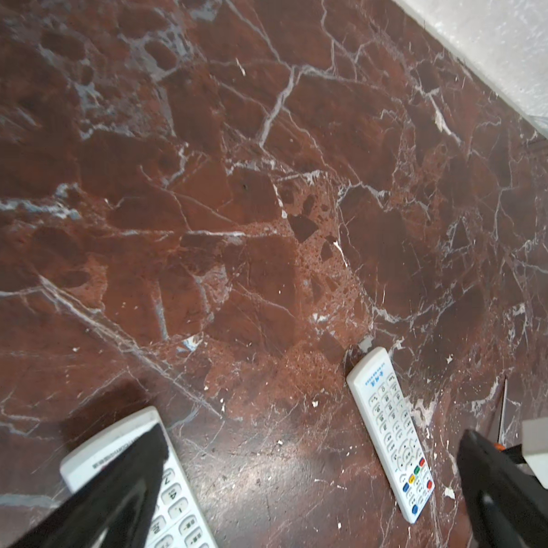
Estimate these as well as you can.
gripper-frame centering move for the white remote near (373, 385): Right by 2 inches, down by 5 inches.
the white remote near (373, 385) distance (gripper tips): 8 inches.
